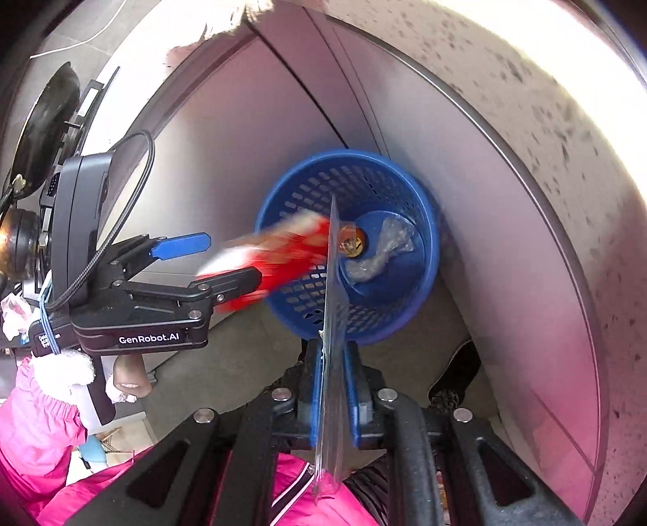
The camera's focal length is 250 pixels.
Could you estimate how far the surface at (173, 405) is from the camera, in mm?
1184
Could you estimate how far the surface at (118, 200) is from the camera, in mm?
226
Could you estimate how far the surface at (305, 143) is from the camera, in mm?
321
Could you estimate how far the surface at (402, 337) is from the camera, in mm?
726
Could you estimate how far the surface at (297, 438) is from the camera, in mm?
65
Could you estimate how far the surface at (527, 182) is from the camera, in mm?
69
